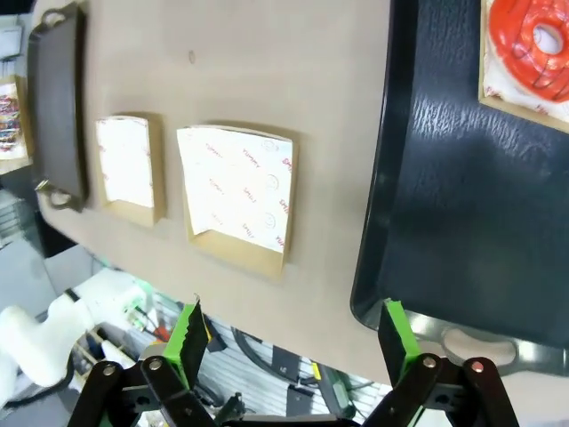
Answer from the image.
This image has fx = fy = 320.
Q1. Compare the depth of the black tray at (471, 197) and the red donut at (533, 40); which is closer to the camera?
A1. The red donut.

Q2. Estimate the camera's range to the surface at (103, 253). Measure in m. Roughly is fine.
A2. Approx. 0.56 metres.

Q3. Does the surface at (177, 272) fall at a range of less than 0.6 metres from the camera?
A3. Yes.

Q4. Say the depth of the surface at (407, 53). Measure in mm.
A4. Approx. 218 millimetres.

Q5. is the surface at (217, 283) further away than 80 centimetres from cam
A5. No.

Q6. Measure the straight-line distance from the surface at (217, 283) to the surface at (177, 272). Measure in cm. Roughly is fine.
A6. Approx. 8 centimetres.

